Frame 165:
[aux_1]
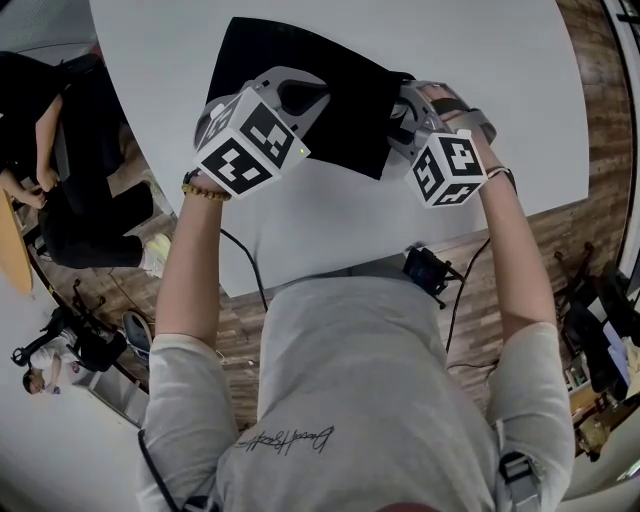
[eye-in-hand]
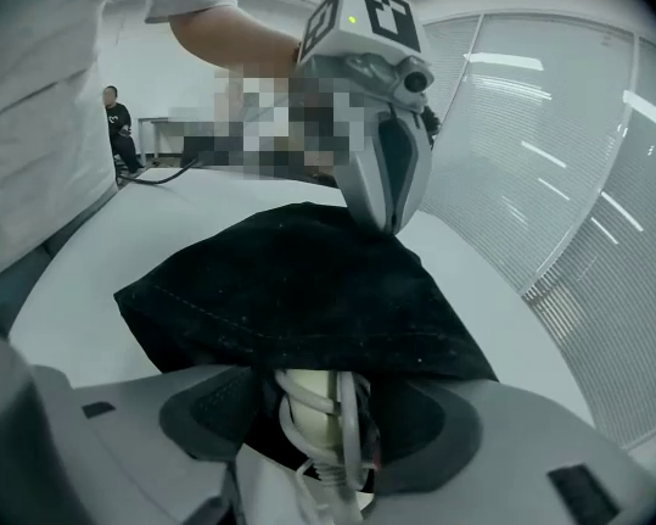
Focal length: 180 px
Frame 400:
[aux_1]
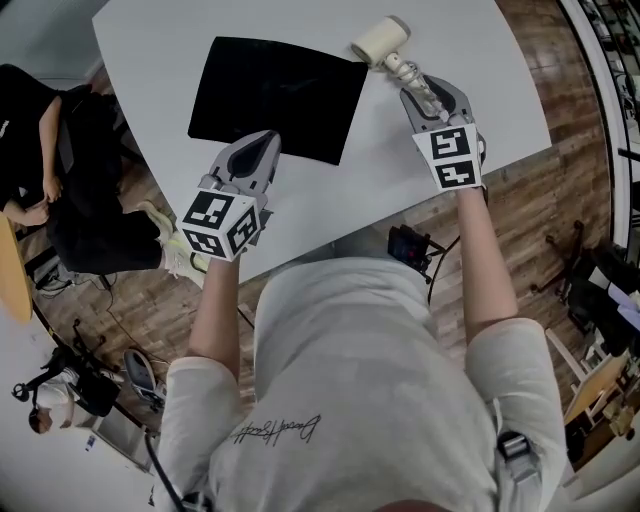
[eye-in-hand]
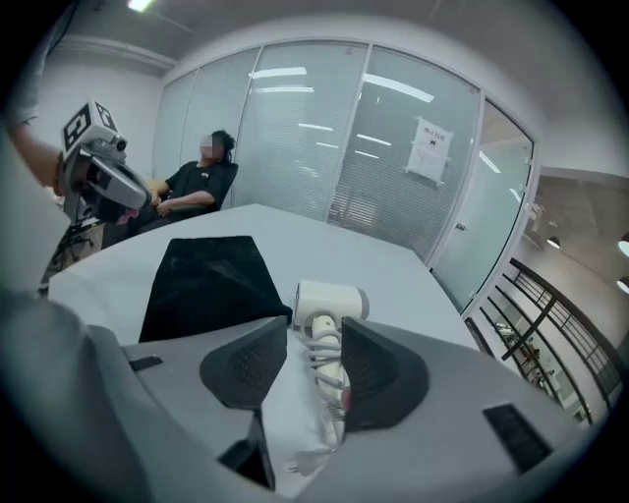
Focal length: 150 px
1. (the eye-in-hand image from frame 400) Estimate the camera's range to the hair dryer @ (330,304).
20.4 cm
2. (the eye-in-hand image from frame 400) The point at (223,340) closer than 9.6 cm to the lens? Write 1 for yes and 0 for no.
1
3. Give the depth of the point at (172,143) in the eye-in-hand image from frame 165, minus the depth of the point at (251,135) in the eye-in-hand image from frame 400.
85.1 cm
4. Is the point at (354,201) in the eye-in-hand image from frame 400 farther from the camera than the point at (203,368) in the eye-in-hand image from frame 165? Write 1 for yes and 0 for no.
1
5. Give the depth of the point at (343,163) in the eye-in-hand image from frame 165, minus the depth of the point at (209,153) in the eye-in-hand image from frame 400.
-72.1 cm
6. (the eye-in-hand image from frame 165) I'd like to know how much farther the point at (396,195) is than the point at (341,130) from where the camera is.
2.2 cm
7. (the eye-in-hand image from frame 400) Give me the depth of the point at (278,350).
10.0 cm
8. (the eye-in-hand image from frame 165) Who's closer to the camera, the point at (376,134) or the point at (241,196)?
the point at (376,134)
